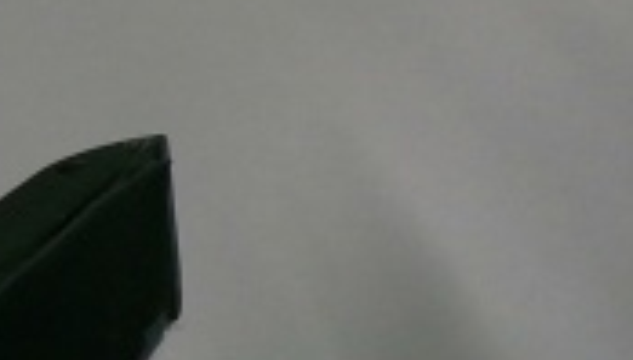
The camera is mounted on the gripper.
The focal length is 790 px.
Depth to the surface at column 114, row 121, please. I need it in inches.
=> around 7.6 in
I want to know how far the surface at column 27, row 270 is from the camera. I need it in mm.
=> around 68 mm
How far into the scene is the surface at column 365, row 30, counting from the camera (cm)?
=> around 18.4 cm
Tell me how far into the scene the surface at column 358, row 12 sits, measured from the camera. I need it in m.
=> around 0.188 m
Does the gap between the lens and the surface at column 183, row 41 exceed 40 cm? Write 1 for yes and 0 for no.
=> 0
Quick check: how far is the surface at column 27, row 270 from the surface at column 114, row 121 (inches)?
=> around 5.1 in
